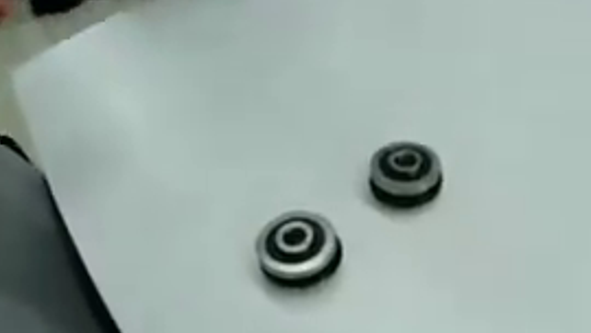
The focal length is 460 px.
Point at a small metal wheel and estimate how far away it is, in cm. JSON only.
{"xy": [298, 246], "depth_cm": 22.6}
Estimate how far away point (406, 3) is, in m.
0.491
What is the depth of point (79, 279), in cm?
26.8
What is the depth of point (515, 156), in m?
0.284
